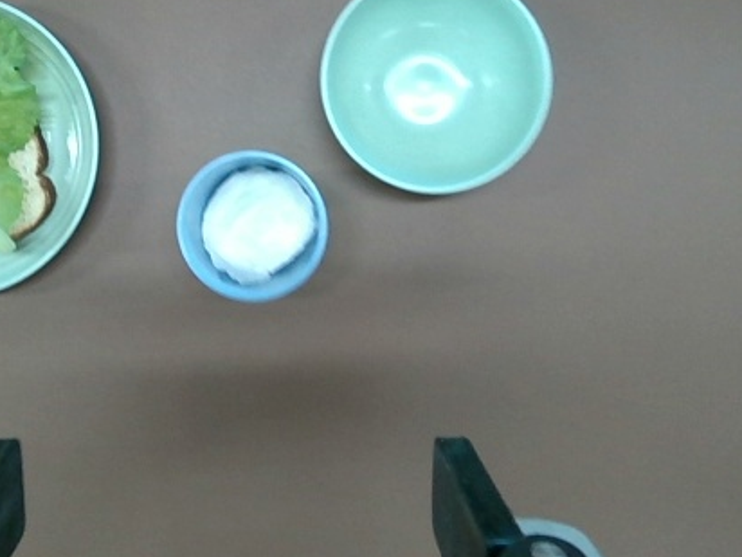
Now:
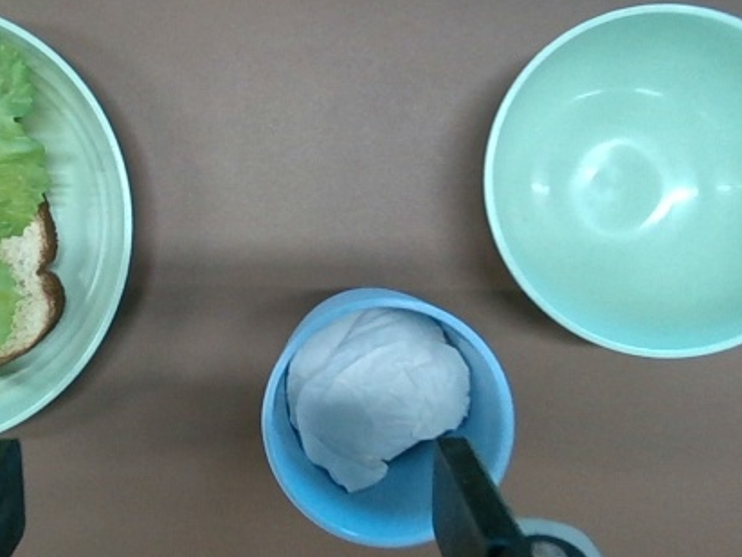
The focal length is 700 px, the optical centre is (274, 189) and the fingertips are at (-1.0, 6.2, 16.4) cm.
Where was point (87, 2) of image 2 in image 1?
out of view
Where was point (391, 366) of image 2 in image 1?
[270, 211]
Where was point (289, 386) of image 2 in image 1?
[203, 227]
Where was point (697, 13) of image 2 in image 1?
out of view
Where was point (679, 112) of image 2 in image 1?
[455, 36]
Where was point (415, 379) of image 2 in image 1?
[286, 219]
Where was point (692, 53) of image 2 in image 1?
out of view
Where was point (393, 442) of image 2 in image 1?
[274, 261]
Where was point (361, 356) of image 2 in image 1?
[248, 203]
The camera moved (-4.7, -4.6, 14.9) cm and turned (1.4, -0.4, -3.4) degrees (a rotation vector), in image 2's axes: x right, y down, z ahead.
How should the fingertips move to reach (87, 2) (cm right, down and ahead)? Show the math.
Match in image 1: out of view, so can't triangulate
Estimated depth ≈ 33.1 cm
Right of the camera = (x − centre x) × depth ÷ focal length = (87 − 274) × 33.1 ÷ 700 = -8.8 cm
Down from the camera = (y − centre y) × depth ÷ focal length = (2 − 189) × 33.1 ÷ 700 = -8.8 cm
Offset = (right, down, depth) − fingertips = (-8.8, -8.8, 33.1) − (-1.0, 6.2, 16.4) = (-7.8, -15.0, 16.7) cm
Between the fingers? no
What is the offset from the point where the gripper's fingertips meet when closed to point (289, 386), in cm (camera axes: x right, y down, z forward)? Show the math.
Match in image 1: (203, 227)
Lens distortion: small
With the camera's turn undone = (203, 227) rotated by (-1.4, 0.4, 3.4) degrees = (205, 240)
Parallax in y = 240 − 386 = -146 px
Pixels from centre = 240 − 189 = 51 px
Depth = (focal length × move down − pixels from centre × move ahead) ÷ parallax = (700 × (-4.6) − 51 × 14.9) ÷ (-146) = (-3220 − 759.9) ÷ (-146) = -3979.9 ÷ (-146) = 27.3 cm
Right of the camera = (x − centre x) × depth ÷ focal length = (289 − 274) × 27.3 ÷ 700 = 0.6 cm
Down from the camera = (y − centre y) × depth ÷ focal length = (386 − 189) × 27.3 ÷ 700 = 7.7 cm
Offset = (right, down, depth) − fingertips = (0.6, 7.7, 27.3) − (-1.0, 6.2, 16.4) = (1.6, 1.5, 10.9) cm
Between the fingers? no
